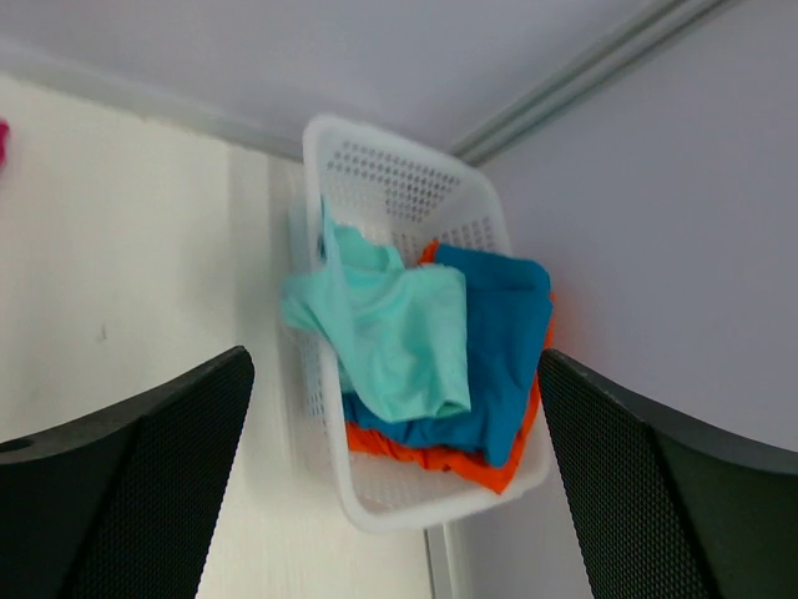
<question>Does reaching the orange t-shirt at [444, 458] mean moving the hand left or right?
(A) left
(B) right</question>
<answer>(B) right</answer>
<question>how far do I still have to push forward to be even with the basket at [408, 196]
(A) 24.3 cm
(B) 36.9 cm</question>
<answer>(B) 36.9 cm</answer>
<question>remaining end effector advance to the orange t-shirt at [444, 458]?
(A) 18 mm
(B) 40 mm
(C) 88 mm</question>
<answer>(C) 88 mm</answer>
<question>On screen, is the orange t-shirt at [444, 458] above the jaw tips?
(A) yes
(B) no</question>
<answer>(B) no</answer>
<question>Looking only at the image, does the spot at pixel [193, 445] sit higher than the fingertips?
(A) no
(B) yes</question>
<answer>(A) no</answer>
